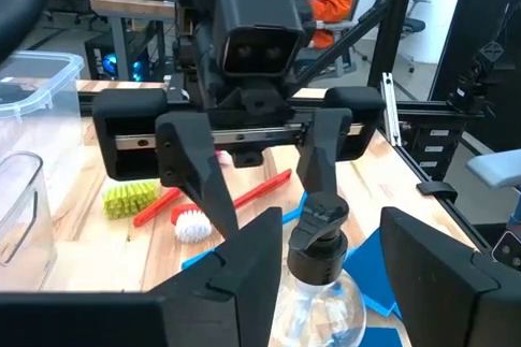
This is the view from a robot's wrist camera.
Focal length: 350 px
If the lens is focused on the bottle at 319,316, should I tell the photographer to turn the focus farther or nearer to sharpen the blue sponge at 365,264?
farther

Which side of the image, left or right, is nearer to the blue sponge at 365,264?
right

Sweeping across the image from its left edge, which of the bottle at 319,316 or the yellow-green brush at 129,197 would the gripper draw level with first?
the yellow-green brush

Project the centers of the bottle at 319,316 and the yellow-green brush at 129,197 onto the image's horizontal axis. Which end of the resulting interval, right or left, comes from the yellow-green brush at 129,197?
left

